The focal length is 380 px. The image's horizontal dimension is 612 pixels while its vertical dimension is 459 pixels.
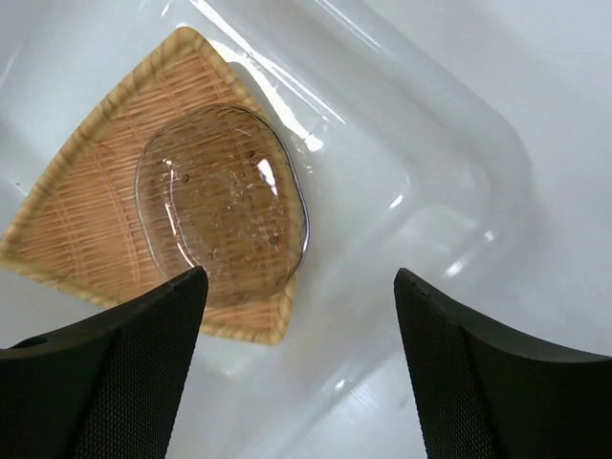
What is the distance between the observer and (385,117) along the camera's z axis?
0.888ft

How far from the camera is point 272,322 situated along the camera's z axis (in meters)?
0.280

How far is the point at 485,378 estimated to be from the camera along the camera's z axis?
2.75 inches

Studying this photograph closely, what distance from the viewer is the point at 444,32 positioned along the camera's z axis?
25.4cm

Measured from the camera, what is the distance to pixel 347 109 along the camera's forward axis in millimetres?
271

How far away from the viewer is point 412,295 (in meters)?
0.120

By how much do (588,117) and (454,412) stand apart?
0.828 feet

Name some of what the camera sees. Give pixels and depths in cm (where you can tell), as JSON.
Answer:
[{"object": "small round clear dish", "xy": [222, 199]}, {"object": "plastic bin", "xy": [483, 167], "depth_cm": 26.7}, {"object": "tan-orange plate", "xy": [81, 225], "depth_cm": 29.9}]

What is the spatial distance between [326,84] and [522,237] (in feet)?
0.595

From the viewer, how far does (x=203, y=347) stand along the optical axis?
336 mm

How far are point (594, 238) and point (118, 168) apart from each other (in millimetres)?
360

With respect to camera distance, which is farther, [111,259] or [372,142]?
[111,259]

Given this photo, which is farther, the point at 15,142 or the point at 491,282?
the point at 15,142

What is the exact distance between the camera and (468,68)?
25.6cm

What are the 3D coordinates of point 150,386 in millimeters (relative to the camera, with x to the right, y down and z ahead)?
(-43, 42, 98)

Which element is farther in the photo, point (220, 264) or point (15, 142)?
point (15, 142)

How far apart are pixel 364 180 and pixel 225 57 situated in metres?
0.138

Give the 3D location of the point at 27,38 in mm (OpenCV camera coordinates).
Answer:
(-236, -155, 305)
